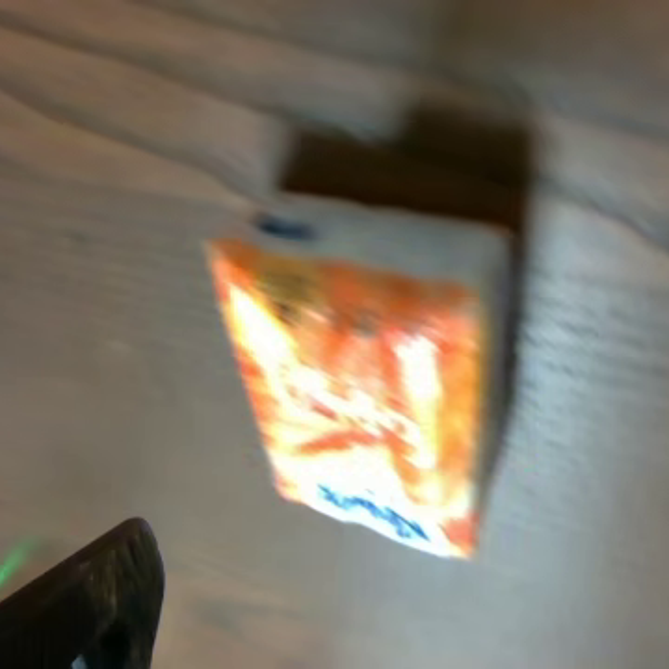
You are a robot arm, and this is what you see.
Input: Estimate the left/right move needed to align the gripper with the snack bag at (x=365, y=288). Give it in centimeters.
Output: left: 0.8 centimeters
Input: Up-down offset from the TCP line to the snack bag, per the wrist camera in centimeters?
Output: up: 3.7 centimeters
